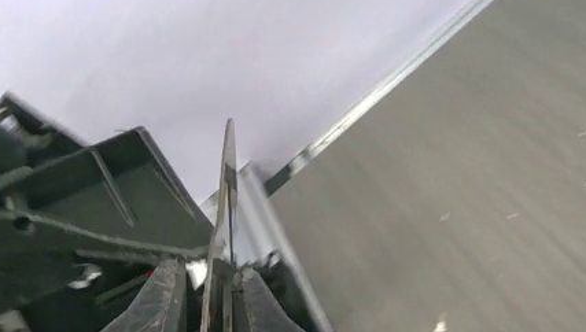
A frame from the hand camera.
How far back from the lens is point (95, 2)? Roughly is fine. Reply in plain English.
Point (95, 2) appears at a camera distance of 701 mm.
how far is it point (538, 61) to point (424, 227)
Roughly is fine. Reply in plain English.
As the crow flies, point (538, 61) to point (424, 227) is 220 mm.
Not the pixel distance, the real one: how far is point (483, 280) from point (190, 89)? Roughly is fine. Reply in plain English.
The segment joining point (483, 280) and point (190, 89) has a length of 447 mm.
